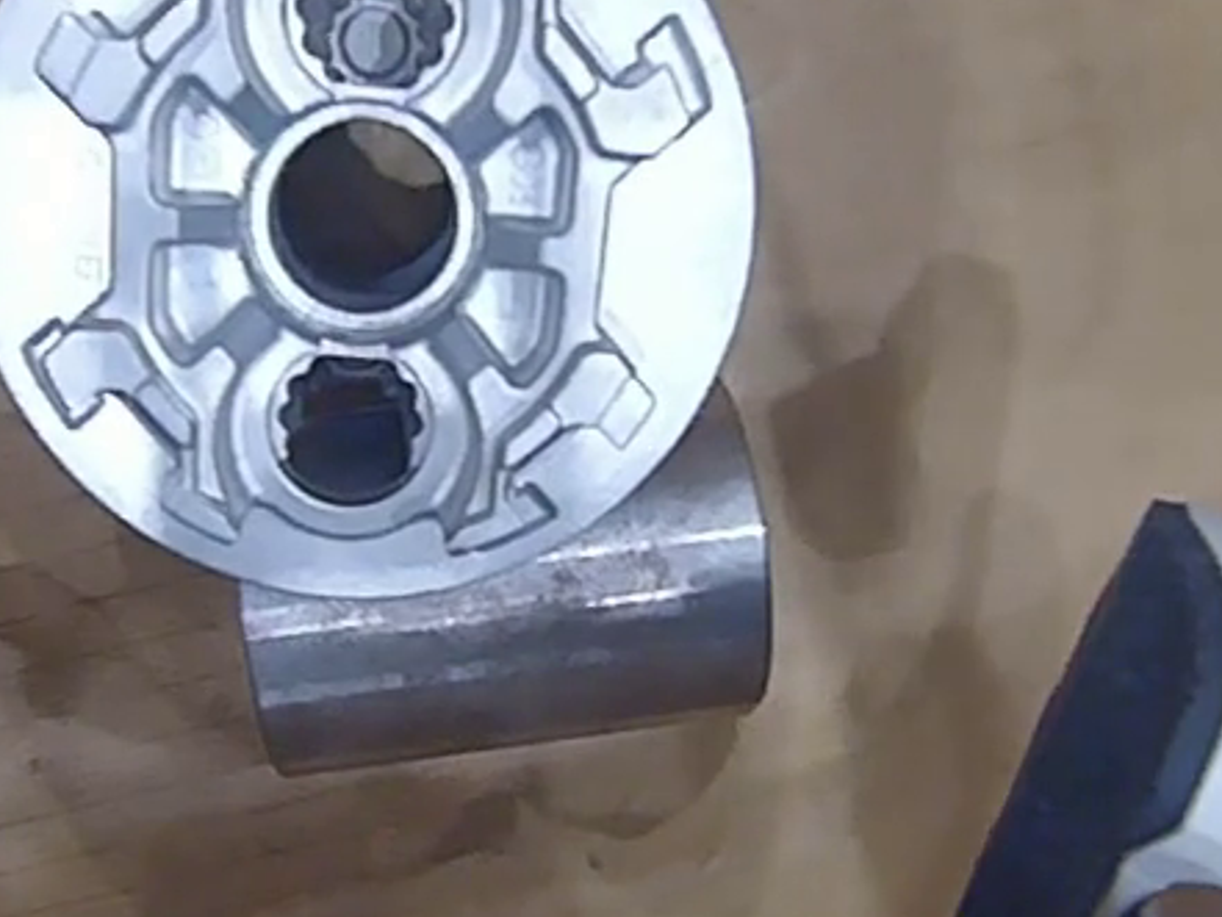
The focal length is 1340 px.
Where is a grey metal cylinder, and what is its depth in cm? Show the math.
Location: (630, 624)
Endpoints: (244, 635), (770, 540)
Apparent size = √((770 − 244)² + (635 − 540)²) = 535 px
Real size ≈ 4.9 cm
Distance from the camera = focal length × real size ÷ apparent size = 1340 × 4.9 ÷ 535 = 12.3 cm
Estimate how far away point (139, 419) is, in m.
0.101
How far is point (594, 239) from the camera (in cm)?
9.9
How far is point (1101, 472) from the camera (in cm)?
16.1
